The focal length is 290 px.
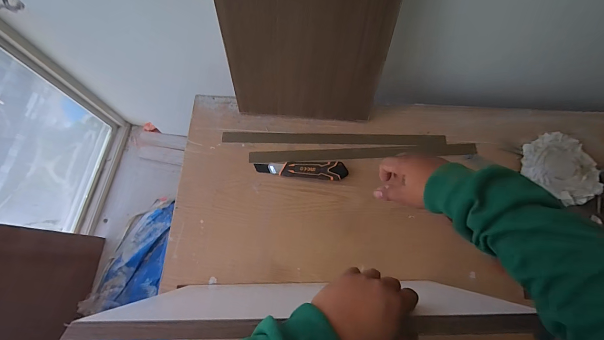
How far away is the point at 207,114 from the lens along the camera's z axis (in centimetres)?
77.7

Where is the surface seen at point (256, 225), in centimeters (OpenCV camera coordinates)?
(-10.9, 13.3, 69.6)

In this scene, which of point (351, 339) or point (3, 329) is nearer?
point (351, 339)

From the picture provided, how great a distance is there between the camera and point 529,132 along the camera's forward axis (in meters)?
0.743

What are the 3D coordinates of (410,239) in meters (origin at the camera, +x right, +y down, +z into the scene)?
(0.254, 0.164, 0.675)

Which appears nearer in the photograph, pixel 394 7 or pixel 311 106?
pixel 394 7

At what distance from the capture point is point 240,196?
28.07 inches

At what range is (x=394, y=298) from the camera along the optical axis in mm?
305

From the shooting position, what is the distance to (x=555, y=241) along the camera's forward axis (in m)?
0.260

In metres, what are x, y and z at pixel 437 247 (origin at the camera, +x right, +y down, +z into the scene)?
(0.312, 0.177, 0.664)

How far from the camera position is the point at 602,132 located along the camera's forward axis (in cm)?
74.4

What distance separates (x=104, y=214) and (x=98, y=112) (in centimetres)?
48.4

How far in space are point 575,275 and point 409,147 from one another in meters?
0.513

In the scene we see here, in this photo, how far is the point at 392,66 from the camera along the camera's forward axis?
35.23 inches

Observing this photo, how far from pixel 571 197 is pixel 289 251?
0.673 meters

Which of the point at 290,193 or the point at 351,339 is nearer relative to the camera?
the point at 351,339

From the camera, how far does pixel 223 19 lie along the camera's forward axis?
1.861 ft

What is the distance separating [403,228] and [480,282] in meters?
0.205

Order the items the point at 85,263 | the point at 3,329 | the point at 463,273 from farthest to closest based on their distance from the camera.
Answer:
the point at 85,263 → the point at 3,329 → the point at 463,273

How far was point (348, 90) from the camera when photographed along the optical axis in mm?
689

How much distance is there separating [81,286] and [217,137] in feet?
3.206

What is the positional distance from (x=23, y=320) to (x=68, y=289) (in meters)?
0.164

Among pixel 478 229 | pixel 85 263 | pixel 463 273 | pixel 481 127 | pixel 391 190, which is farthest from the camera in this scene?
pixel 85 263
